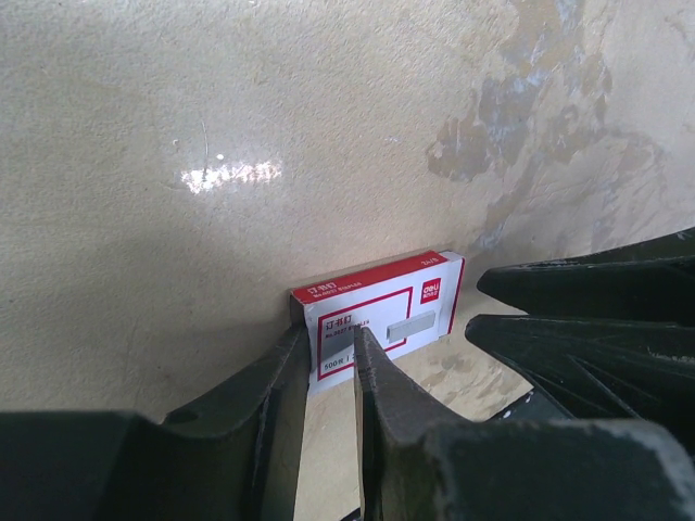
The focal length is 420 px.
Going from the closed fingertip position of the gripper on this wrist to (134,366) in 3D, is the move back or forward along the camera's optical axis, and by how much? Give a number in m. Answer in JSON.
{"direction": "back", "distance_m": 0.029}

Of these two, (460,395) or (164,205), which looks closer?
(164,205)

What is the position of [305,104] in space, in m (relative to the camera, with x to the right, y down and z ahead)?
(-0.014, -0.045, 0.120)

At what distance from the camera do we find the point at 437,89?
14.6 cm

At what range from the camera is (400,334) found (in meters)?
0.169

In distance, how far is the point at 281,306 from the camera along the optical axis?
0.143 m

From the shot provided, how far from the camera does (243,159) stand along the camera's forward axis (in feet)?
0.378

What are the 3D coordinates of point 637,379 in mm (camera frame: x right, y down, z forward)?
(98, 40, 145)

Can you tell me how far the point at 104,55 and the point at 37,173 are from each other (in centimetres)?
2.9

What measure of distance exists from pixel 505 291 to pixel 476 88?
85 mm

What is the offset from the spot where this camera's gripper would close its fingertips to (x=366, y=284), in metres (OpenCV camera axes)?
(0.012, -0.017, 0.000)

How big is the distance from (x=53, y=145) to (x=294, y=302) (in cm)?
7.7

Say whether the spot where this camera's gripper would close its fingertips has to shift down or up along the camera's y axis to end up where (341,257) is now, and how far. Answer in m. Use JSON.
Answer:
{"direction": "up", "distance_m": 0.027}

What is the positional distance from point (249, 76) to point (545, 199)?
166 millimetres

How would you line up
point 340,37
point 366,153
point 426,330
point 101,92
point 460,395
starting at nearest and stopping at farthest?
point 101,92, point 340,37, point 366,153, point 426,330, point 460,395

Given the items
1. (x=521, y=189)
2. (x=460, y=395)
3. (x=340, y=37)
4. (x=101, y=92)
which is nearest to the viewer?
(x=101, y=92)

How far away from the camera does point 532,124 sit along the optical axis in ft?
0.608

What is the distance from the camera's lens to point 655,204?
0.311m

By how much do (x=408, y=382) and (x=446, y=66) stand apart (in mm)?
108

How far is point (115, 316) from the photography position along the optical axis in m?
0.111

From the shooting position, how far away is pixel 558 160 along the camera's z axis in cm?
20.9

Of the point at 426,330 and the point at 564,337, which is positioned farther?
the point at 426,330

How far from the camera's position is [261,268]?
132mm

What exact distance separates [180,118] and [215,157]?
1.3 centimetres

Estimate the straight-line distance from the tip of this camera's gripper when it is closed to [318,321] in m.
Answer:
0.009

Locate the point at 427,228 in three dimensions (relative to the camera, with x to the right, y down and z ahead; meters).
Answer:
(0.029, -0.014, 0.170)

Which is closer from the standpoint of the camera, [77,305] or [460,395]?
[77,305]
